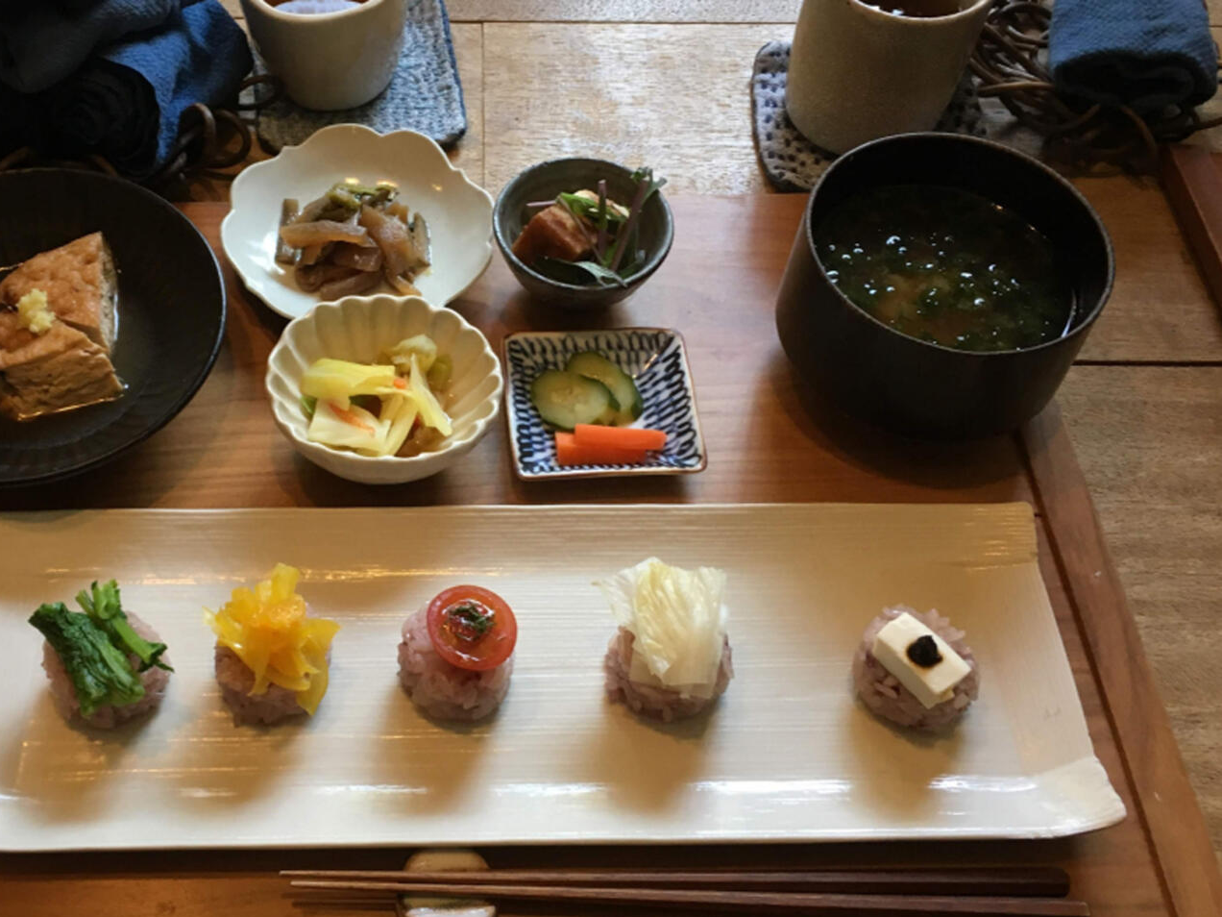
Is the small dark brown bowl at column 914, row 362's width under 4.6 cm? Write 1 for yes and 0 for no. 0
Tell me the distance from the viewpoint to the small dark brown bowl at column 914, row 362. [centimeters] approx. 41.7 cm
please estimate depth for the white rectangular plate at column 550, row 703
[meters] approx. 0.404 m
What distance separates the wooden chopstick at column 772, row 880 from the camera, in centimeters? approx. 37.3 cm
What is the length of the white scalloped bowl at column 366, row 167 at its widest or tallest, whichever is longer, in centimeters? approx. 10.1 cm
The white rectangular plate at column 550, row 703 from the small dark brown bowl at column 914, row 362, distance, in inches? approx. 6.0 in
